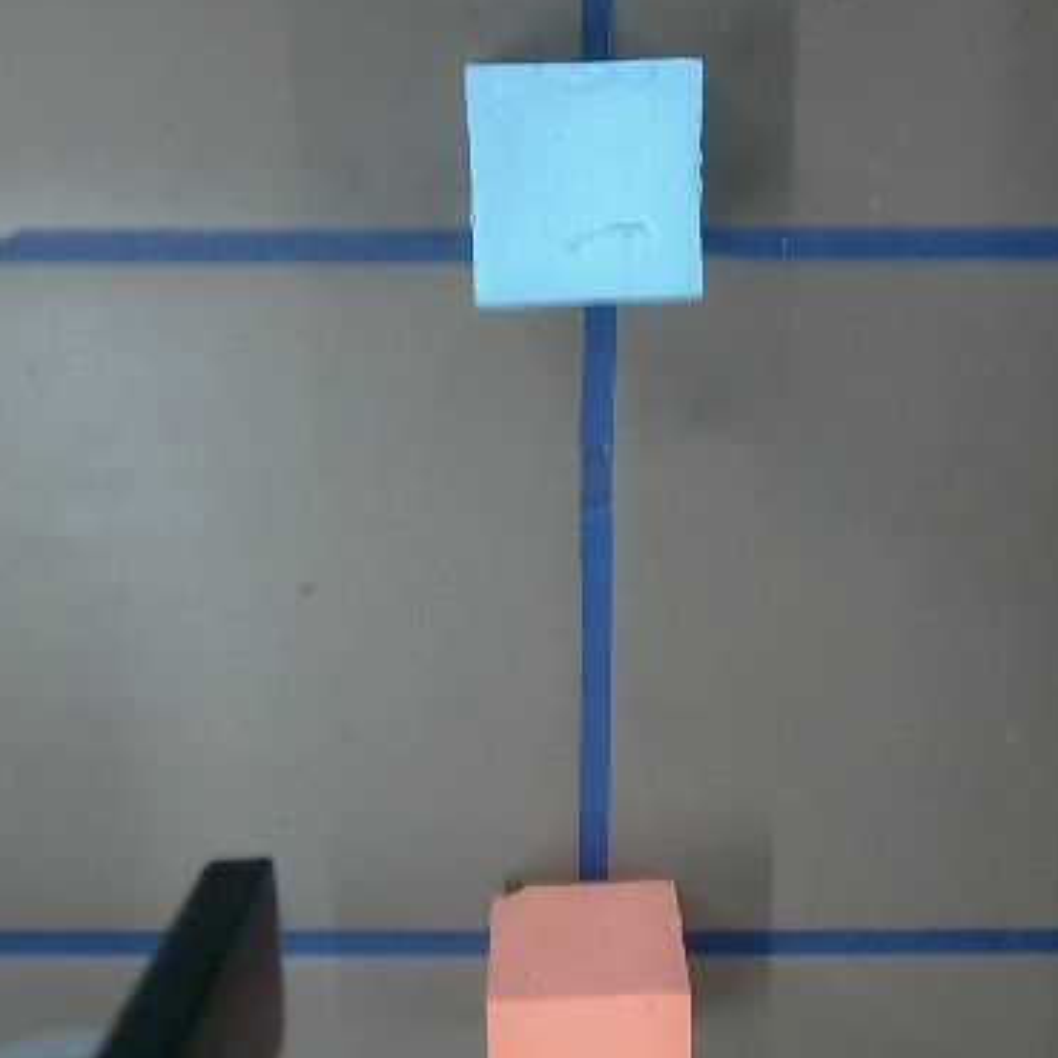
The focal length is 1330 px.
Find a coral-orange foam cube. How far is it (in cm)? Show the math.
Location: (586, 959)
Edges: (488, 983), (686, 983)
Size in the image = 686 − 488 = 198 px
Actual size ≈ 5.9 cm
Depth = focal length × actual size ÷ size in the image = 1330 × 5.9 ÷ 198 = 39.6 cm
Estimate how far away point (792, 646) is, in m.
0.430
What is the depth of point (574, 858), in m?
0.447
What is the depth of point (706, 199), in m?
0.396
